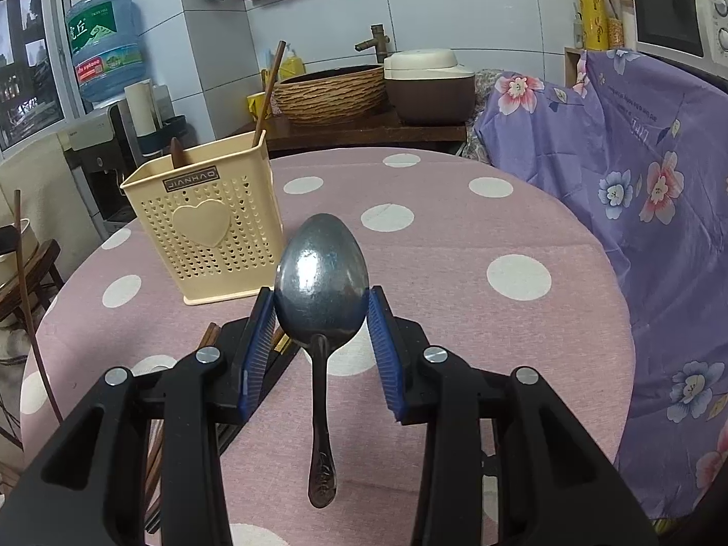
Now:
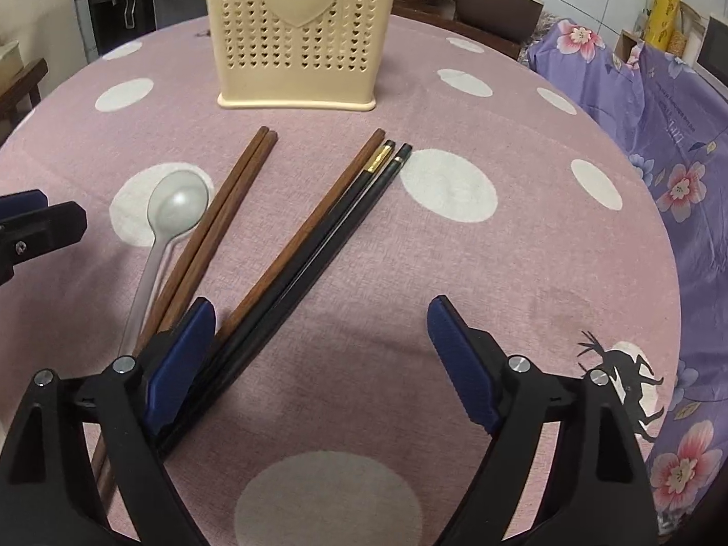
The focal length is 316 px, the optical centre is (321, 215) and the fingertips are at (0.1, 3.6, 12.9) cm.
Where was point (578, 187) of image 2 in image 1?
[490, 295]
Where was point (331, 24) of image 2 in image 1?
[235, 239]
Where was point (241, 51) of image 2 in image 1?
[185, 268]
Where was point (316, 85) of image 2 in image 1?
[242, 281]
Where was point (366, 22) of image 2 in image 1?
[258, 230]
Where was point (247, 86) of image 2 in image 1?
[197, 290]
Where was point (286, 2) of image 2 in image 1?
[198, 233]
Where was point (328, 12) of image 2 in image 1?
[229, 232]
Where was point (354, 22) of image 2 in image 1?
[250, 233]
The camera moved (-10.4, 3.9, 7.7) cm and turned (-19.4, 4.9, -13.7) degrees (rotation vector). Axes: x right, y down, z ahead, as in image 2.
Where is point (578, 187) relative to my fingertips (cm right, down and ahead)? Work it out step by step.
Match in image 1: (490, 295)
Lens distortion: too large to triangulate
Depth by eye ~ 20.9 cm
Right of the camera ~ 22.8 cm
Down from the camera ~ -2.4 cm
From the fingertips = (right, down, depth) - fingertips = (22.8, -2.4, 20.9) - (0.1, 3.6, 12.9) = (22.7, -6.0, 8.0) cm
Between the fingers? no
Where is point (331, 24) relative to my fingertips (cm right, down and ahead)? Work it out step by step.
Match in image 1: (235, 239)
Lens distortion: noticeable, but triangulation still works here
With the camera's turn undone = (235, 239) rotated by (19.4, -4.9, 13.7) degrees = (211, 103)
Disparity in x = 211 - 331 = -120 px
Pixels from centre = 211 - 321 = -110 px
Depth = (focal length * move right - pixels from centre * move ahead) / disparity = (316 * (-10.4) - (-110) * 7.7) / (-120) = (-3286.4 - (-847)) / (-120) = -2439.4 / (-120) = 20.3 cm
Right of the camera ~ 0.7 cm
Down from the camera ~ -14.1 cm
From the fingertips = (right, down, depth) - fingertips = (0.7, -14.1, 20.3) - (0.1, 3.6, 12.9) = (0.6, -17.7, 7.4) cm
Between the fingers? no
